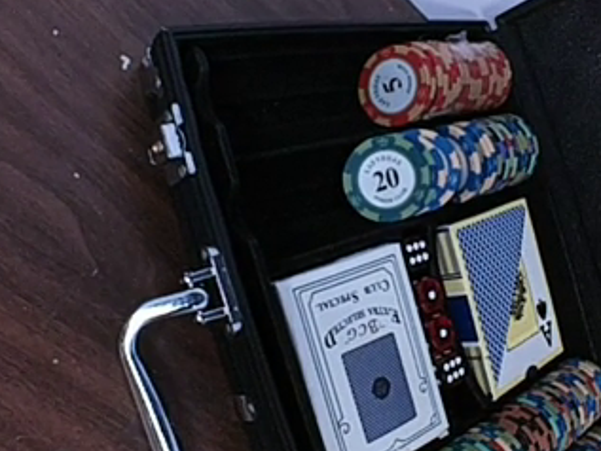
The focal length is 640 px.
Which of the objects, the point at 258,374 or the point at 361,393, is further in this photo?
the point at 361,393

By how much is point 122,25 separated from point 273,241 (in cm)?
11.3

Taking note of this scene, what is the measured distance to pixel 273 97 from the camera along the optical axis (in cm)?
28.5

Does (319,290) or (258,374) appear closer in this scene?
(258,374)

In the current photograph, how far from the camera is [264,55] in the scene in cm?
27.0

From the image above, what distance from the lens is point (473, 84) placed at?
1.013ft

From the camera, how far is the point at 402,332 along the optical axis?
0.888 feet

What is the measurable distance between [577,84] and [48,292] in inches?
11.05

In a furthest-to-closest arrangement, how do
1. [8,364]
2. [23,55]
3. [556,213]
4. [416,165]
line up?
[556,213], [416,165], [23,55], [8,364]

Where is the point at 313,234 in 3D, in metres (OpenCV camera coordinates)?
(0.006, 0.004, 0.280)

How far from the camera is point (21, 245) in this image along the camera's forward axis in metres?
0.221

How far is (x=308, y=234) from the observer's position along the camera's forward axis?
0.278 meters

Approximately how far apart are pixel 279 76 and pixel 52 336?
0.486 feet

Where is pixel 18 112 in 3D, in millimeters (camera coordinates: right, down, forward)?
(-109, -41, 229)

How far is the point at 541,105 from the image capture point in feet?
1.107

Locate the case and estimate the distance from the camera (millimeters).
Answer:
(490,277), 308 millimeters

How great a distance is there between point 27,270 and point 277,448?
11.2 centimetres

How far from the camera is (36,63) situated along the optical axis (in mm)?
236
